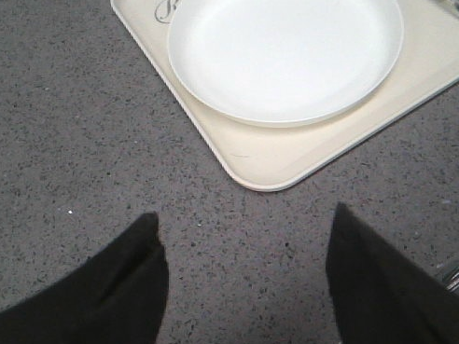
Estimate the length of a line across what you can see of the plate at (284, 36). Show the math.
True span: about 18.2 cm
Opposite edges: (168, 39), (402, 39)
Span in pixels = 402 - 168 = 234 px
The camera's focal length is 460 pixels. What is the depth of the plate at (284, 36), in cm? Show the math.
Depth = focal length * true span / span in pixels = 460 * 18.2 / 234 = 35.8 cm
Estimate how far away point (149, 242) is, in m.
0.103
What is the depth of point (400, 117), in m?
0.327
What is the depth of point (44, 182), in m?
0.332
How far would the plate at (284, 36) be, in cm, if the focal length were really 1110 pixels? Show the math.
Depth = focal length * true span / span in pixels = 1110 * 18.2 / 234 = 86.3 cm
